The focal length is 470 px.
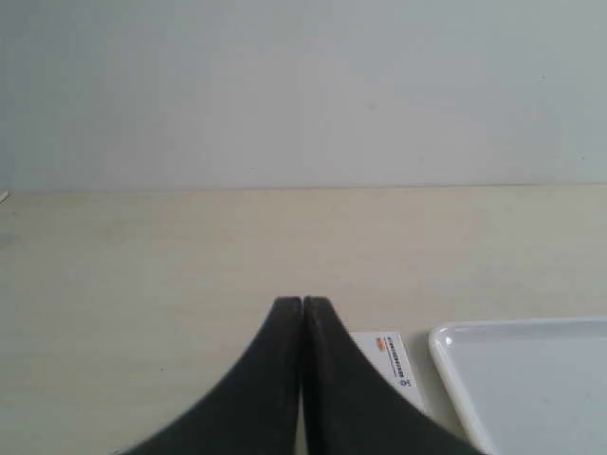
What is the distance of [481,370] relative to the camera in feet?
1.245

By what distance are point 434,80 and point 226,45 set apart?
0.276m

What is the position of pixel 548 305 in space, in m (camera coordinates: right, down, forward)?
(0.236, 0.095, 0.451)

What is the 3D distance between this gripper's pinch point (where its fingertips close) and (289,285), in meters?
0.365

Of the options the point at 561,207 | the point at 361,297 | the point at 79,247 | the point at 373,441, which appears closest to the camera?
the point at 373,441

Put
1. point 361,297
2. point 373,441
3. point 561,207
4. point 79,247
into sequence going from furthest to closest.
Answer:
point 561,207 > point 79,247 > point 361,297 > point 373,441

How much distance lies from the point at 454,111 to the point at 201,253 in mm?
391

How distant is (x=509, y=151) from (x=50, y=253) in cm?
62.1

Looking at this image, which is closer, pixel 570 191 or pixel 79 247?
pixel 79 247

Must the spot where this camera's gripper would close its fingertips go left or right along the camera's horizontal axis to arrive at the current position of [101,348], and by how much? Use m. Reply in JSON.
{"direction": "left", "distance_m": 0.174}

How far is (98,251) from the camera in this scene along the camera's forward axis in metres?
0.544

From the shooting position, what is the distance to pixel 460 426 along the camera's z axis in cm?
33.3

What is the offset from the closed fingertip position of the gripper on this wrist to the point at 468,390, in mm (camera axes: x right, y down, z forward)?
(125, 108, 240)

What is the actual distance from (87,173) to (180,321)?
0.342 meters

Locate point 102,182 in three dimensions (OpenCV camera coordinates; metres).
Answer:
(-0.287, -0.035, 0.678)

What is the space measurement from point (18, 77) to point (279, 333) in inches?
25.33

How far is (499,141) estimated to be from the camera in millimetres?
674

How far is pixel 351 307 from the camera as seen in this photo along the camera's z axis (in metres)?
0.450

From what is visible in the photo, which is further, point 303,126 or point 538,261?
point 303,126

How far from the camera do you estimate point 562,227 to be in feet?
1.934

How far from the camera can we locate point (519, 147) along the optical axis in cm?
68.0

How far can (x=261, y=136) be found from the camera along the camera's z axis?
2.138 feet

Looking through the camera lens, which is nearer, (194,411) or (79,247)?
(194,411)

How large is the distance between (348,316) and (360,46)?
0.346m

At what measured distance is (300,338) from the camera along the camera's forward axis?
0.094 meters

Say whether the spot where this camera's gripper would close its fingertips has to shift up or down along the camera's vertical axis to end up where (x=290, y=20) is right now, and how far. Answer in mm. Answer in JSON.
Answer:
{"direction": "up", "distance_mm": 260}

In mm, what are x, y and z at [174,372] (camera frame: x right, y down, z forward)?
(-102, 133, 378)
